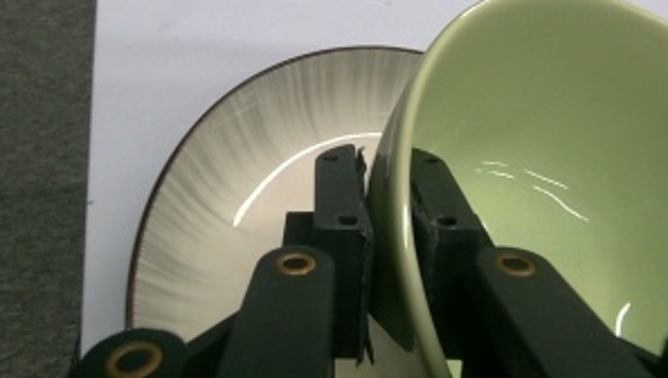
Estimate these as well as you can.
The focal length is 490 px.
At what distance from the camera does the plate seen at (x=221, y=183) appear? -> about 0.155 m
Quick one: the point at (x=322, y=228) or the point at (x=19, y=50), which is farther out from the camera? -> the point at (x=19, y=50)
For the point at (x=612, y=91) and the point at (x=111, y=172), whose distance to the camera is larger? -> the point at (x=111, y=172)
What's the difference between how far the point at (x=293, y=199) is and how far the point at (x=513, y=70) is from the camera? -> about 0.051 m
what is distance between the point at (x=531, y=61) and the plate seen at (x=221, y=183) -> about 0.096 m
